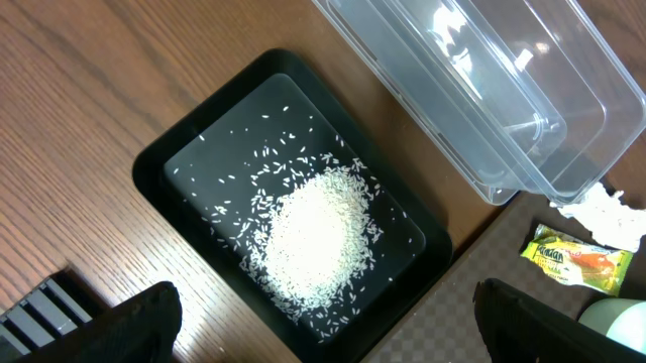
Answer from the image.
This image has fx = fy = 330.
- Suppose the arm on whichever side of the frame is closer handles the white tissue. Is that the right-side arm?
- yes
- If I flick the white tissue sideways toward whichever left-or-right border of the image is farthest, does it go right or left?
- left
